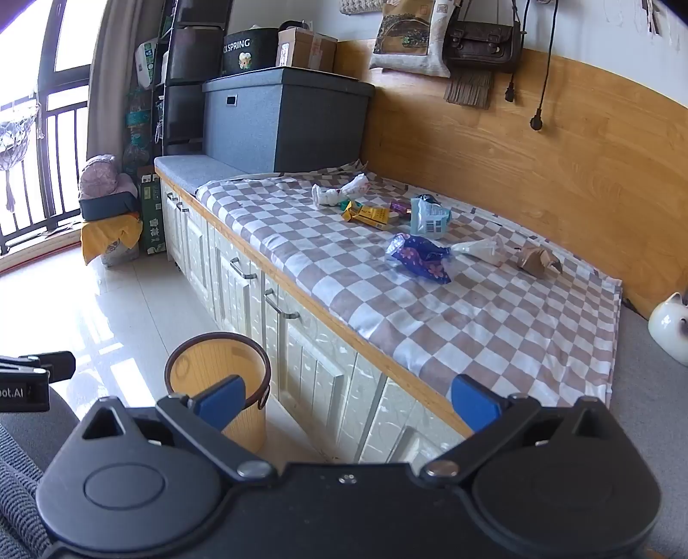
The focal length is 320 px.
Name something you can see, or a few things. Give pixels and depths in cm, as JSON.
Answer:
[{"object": "wooden back panel", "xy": [559, 164], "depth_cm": 63.2}, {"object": "desk", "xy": [301, 275], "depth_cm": 48.7}, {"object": "yellow carton", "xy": [370, 216], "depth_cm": 66.5}, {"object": "checked cloth", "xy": [495, 327], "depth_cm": 42.8}, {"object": "pale blue packet", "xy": [428, 216], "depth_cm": 66.6}, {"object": "brown paper scrap", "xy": [538, 260], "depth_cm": 58.8}]

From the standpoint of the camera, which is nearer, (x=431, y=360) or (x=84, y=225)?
(x=431, y=360)

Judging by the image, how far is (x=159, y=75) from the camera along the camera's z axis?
1.195 metres

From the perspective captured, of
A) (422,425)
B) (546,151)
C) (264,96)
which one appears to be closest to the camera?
(422,425)

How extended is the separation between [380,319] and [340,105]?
0.820 meters

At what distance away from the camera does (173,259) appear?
147.9 centimetres

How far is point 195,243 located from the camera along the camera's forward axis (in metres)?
1.009

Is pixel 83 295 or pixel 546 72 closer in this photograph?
pixel 546 72

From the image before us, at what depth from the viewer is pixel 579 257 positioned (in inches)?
26.34

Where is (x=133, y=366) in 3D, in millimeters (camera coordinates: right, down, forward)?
(-749, 233, 899)

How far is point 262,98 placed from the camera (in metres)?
0.821

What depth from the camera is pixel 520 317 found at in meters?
0.459

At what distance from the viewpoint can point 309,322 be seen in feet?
1.884

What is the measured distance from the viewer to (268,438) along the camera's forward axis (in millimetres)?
796

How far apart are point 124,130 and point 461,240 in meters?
1.915

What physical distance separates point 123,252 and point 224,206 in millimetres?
1135

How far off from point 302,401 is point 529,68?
3.365 ft

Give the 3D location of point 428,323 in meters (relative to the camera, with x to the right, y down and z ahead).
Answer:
(0.100, 0.033, 0.412)
